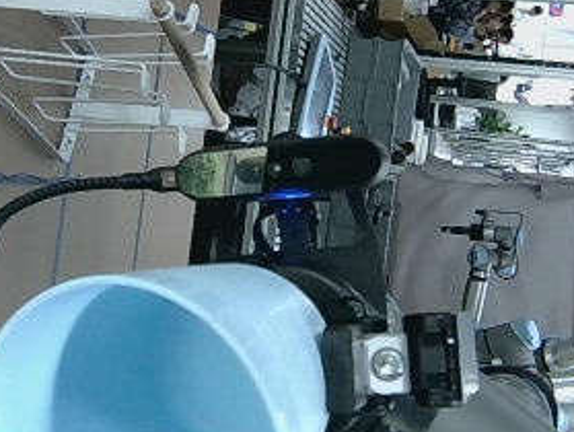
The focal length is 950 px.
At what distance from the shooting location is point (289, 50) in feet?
6.452

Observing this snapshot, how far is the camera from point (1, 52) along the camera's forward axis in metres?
0.842

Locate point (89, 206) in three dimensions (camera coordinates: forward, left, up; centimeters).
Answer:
(109.4, 22.8, 1.1)

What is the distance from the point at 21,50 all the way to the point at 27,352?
0.679m

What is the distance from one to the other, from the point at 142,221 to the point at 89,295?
1.060 m

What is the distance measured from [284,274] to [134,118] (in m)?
0.665

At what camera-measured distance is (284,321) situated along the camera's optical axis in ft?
0.780

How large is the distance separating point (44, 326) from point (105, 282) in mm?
22

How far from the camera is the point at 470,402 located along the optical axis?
46.4 cm

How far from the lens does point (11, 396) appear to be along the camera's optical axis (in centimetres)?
21.5

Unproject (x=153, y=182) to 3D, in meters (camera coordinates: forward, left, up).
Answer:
(0.404, 0.057, 0.015)

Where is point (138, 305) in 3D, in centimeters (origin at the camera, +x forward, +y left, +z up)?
(25.4, 3.9, -2.4)

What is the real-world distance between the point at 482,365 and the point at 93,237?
673mm

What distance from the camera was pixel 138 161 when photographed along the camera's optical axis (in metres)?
1.223

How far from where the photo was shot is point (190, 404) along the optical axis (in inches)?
10.54

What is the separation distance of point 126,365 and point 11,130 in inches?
27.22

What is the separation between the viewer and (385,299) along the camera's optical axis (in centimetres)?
37.8

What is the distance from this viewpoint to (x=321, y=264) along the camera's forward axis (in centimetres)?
36.6
